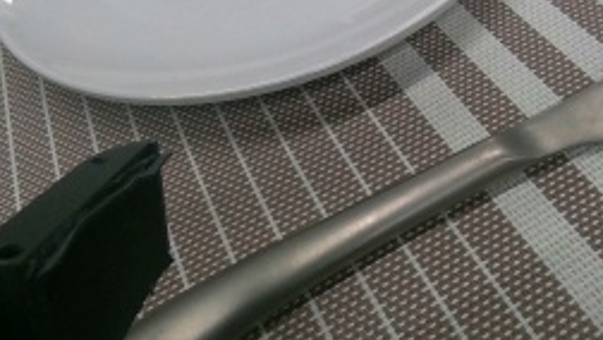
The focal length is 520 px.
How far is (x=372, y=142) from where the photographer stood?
142 mm

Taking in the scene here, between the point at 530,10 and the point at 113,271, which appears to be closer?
the point at 113,271

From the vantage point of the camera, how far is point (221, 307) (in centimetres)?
12.2

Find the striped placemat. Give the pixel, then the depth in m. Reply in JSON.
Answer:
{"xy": [575, 322], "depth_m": 0.108}

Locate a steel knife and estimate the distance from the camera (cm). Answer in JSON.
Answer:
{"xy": [455, 178], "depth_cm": 12.4}

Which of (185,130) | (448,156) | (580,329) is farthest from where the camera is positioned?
(185,130)

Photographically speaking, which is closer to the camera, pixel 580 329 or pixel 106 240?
pixel 106 240

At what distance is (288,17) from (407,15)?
45 mm

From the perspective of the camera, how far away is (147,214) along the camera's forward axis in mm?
87

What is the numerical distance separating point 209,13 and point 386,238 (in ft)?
0.34

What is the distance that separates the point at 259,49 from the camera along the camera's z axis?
16.0 centimetres

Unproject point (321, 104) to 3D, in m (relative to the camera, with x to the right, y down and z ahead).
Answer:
(0.006, -0.020, 0.153)

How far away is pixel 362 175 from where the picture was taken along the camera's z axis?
0.453ft

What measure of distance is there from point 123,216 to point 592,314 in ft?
0.32

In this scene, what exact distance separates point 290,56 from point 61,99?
0.08 metres

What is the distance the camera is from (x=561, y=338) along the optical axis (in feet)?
0.35

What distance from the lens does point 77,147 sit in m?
0.17

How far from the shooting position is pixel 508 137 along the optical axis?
0.13m

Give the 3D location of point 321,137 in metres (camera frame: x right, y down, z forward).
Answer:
(0.006, -0.009, 0.147)
